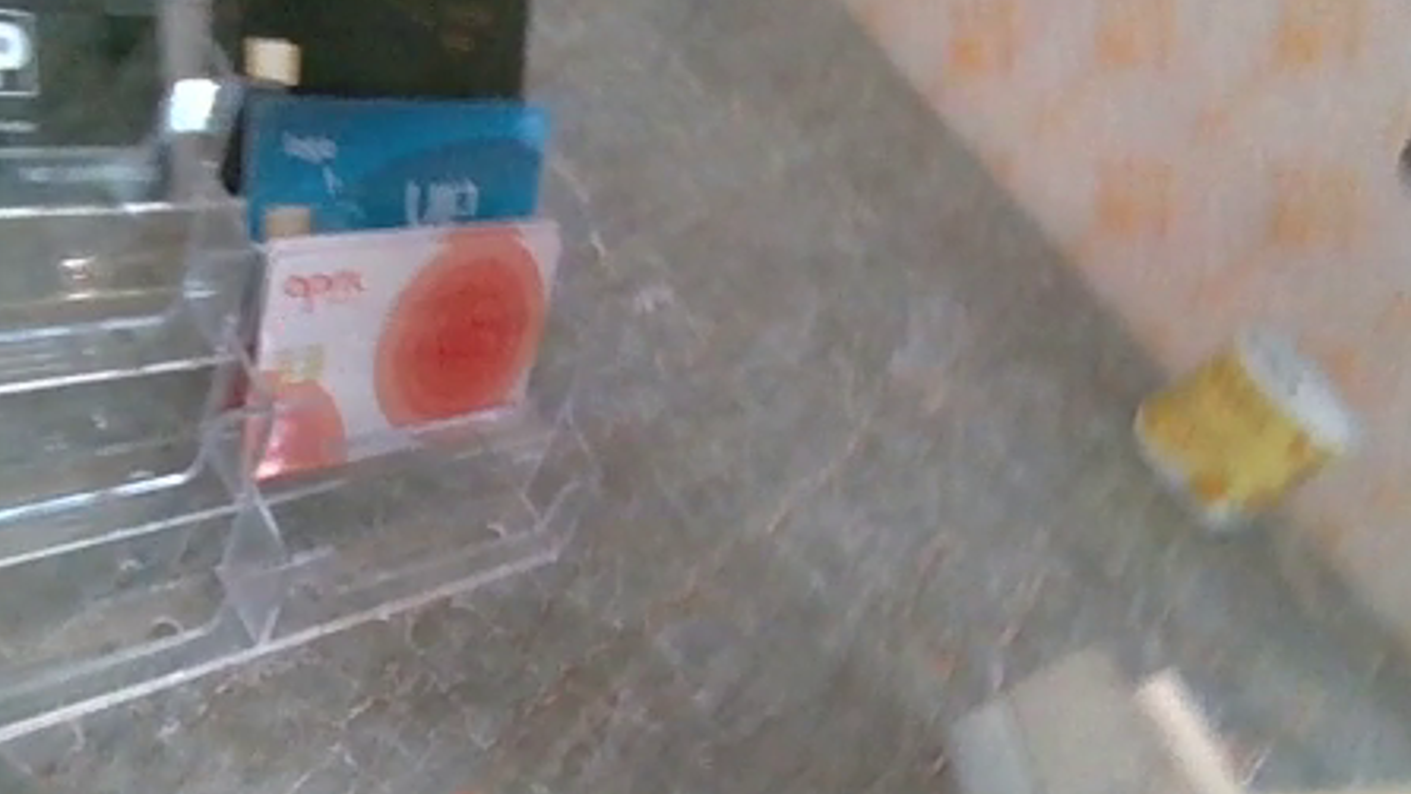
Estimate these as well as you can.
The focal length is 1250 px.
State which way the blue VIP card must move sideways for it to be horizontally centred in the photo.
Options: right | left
right
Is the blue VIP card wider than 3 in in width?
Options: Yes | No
No
